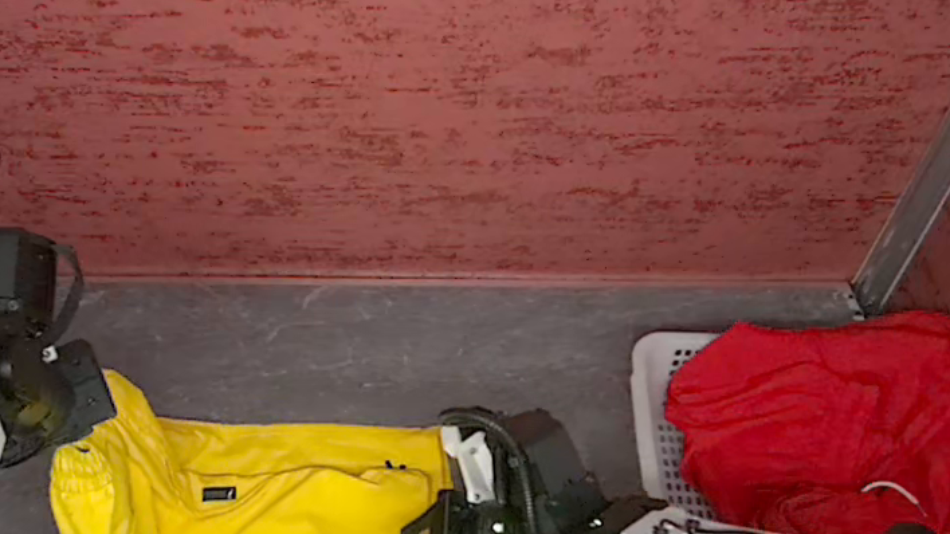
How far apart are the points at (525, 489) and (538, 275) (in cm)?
57.6
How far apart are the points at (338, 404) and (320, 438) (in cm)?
6.3
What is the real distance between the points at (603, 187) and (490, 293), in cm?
19.2
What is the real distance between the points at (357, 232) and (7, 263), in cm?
64.4
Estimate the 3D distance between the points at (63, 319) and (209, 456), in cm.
40.8
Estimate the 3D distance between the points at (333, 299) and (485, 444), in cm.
51.2
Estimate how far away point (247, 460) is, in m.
1.067
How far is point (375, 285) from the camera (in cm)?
126.6
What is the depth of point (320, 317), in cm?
121.4
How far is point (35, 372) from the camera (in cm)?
59.9
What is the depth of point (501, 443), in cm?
75.9
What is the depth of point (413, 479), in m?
1.024
